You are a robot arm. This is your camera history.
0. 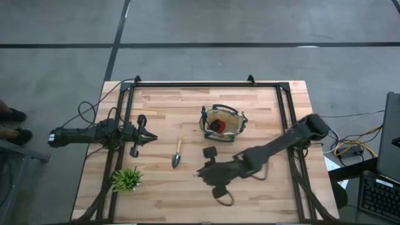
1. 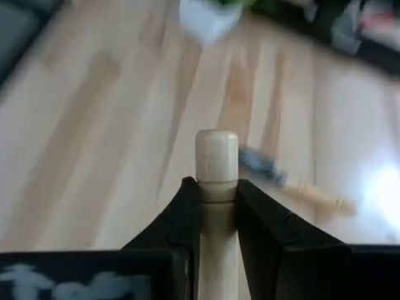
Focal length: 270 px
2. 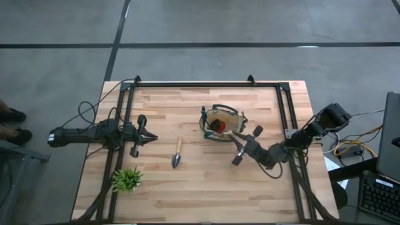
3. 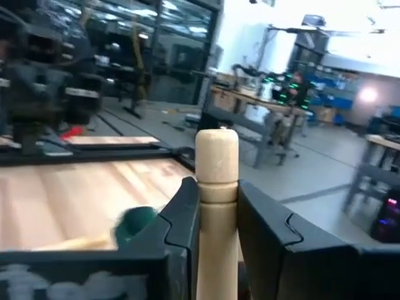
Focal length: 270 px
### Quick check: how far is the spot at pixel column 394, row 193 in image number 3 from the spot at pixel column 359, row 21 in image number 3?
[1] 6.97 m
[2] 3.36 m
2

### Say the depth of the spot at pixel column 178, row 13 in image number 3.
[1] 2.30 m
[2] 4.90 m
2

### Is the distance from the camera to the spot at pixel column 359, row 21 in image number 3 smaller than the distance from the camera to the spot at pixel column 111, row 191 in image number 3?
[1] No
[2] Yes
1

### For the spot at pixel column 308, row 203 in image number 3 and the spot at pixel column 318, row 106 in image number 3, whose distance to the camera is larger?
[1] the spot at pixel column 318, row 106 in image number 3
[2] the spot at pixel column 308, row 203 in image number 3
1

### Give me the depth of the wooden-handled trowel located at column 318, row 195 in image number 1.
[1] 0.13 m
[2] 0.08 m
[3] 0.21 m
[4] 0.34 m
4

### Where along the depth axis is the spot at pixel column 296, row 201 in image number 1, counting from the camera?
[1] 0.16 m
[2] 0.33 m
2

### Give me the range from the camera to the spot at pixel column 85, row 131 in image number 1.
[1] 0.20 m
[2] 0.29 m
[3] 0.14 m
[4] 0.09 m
2

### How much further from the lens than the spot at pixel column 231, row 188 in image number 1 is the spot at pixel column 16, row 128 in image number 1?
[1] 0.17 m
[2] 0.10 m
1

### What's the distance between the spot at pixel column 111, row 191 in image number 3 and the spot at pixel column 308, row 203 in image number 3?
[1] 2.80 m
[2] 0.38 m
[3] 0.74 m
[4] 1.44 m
1

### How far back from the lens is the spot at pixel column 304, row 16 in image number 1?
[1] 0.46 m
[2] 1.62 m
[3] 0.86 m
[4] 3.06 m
1

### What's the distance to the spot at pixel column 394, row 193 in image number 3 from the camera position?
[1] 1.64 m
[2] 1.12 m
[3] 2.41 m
3

